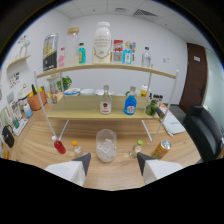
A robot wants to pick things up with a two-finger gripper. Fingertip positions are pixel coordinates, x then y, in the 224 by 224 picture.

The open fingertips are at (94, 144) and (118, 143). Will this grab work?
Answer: Yes

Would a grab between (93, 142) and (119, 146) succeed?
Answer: Yes

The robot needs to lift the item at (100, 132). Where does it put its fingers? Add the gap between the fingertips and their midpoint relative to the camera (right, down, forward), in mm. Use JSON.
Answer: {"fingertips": [[93, 141], [119, 142]], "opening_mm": 83, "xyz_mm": [-18, 95, 267]}

